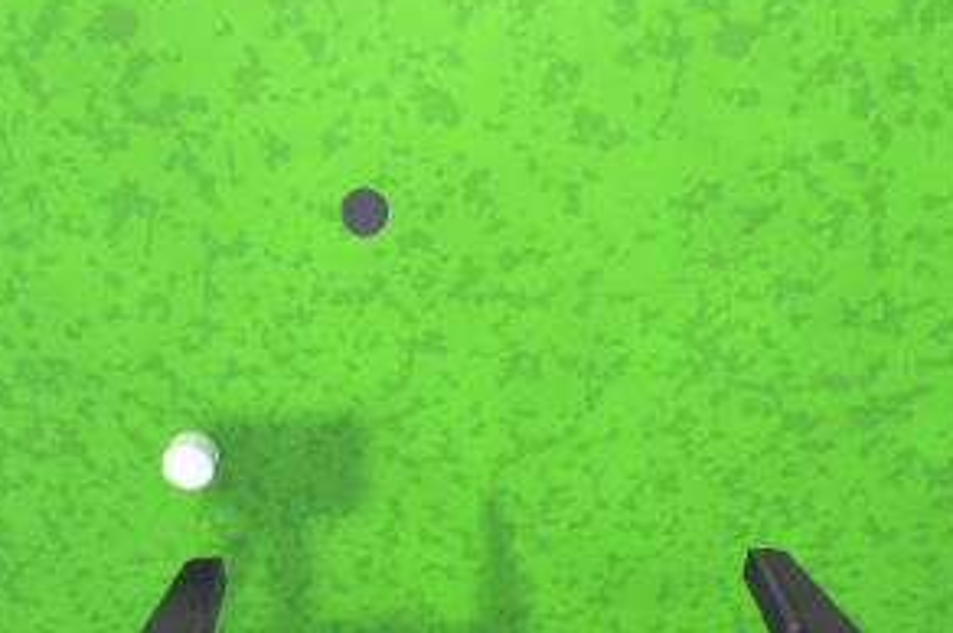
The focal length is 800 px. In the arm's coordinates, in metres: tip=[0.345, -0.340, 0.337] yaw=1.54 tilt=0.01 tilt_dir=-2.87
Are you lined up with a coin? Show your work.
Coin: pixel (363, 210)
Going straight down, the gripper lands at: (435, 127)
Gap right in the image ~ -0.034 m
Gap up in the image ~ -0.037 m
Image right, in the arm's axes = (cos(yaw), sin(yaw)) = (cos(1.54), sin(1.54)) = (0.031, 1.000)
Image up, in the arm's axes = (-sin(yaw), cos(yaw)) = (-1.000, 0.031)
Move = gap right * image right + gap up * image up = -0.034 * (0.031, 1.000) + (-0.037) * (-1.000, 0.031) = (0.036, -0.035) m
Target = tip + move = (0.345, -0.340) + (0.036, -0.035) = (0.381, -0.375) m
Distance to move = sqrt(0.036**2 + (-0.035)**2) = 0.050 m
Lined up (within 0.02 m)? 0.050 >= 0.02, so no
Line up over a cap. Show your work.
Cap: pixel (190, 461)
Going straight down, the gripper lands at: (435, 127)
Gap right in the image ~ -0.139 m
Gap up in the image ~ -0.175 m
Image right, in the arm's axes = (cos(yaw), sin(yaw)) = (cos(1.54), sin(1.54)) = (0.031, 1.000)
Image up, in the arm's axes = (-sin(yaw), cos(yaw)) = (-1.000, 0.031)
Move = gap right * image right + gap up * image up = -0.139 * (0.031, 1.000) + (-0.175) * (-1.000, 0.031) = (0.171, -0.144) m
Target = tip + move = (0.345, -0.340) + (0.171, -0.144) = (0.516, -0.484) m
Distance to move = sqrt(0.171**2 + (-0.144)**2) = 0.224 m
Lined up already (within 0.02 m)? 0.224 >= 0.02, so no
